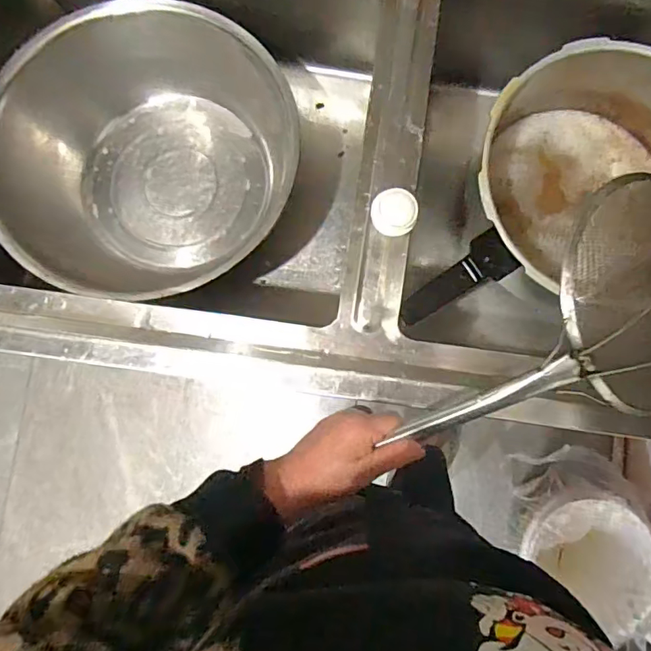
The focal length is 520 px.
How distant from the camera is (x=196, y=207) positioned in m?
0.79

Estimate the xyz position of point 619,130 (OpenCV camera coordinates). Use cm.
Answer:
(44.3, -29.4, 71.3)

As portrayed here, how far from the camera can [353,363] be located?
1.697 ft

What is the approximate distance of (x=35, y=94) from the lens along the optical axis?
65.9 cm

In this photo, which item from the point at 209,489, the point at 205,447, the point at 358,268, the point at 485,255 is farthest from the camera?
the point at 205,447

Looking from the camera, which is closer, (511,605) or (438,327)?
(511,605)

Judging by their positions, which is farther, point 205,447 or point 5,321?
point 205,447

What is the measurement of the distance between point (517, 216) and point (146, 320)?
1.675ft

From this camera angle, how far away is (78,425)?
4.397 feet

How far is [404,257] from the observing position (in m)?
0.52

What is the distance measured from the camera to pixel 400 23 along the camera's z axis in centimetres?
53.0

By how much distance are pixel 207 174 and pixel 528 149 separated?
1.573ft

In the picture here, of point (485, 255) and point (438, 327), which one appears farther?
point (438, 327)

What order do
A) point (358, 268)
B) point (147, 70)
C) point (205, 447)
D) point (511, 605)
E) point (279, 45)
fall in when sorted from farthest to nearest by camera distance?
point (205, 447)
point (279, 45)
point (147, 70)
point (358, 268)
point (511, 605)

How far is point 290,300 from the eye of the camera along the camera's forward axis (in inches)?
31.53

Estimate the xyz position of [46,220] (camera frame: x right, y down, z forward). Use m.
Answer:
(-0.363, -0.142, 0.729)

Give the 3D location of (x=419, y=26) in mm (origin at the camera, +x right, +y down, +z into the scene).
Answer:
(101, -321, 527)

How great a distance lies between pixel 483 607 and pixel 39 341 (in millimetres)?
480

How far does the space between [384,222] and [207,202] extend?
39.7 cm

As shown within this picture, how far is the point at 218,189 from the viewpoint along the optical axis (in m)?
0.79

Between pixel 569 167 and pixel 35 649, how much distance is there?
0.76 meters

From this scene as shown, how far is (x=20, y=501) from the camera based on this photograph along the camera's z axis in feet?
4.34

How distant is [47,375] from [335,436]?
3.673 ft
